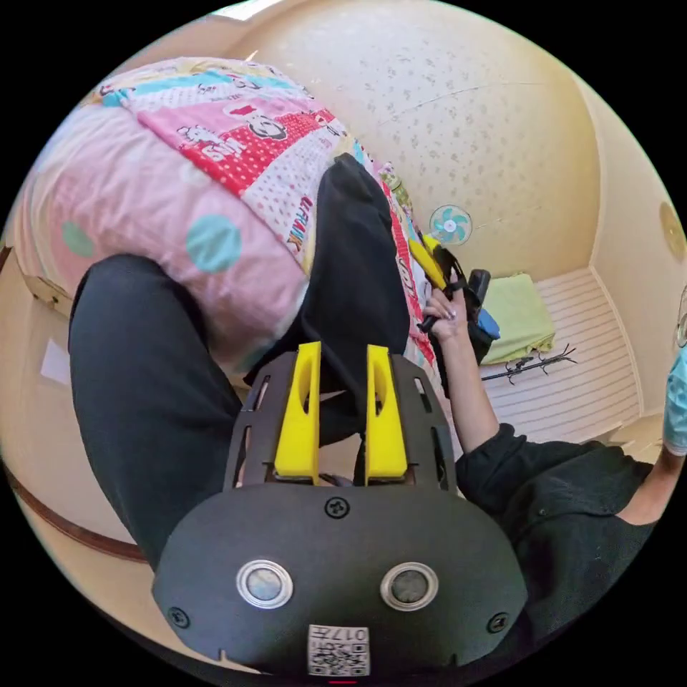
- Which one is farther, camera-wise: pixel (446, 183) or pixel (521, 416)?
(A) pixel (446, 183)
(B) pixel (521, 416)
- (B)
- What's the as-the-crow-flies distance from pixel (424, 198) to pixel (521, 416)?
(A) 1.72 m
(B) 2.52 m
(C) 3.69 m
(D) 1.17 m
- (B)
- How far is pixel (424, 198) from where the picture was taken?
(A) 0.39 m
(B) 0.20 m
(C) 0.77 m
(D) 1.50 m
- (D)
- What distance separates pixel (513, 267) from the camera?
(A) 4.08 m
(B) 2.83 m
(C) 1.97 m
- (C)
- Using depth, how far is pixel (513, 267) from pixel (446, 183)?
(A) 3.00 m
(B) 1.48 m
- (B)
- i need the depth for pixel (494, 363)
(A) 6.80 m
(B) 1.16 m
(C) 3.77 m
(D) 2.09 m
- (D)
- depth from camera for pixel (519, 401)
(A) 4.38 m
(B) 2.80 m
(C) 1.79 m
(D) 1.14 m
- (C)
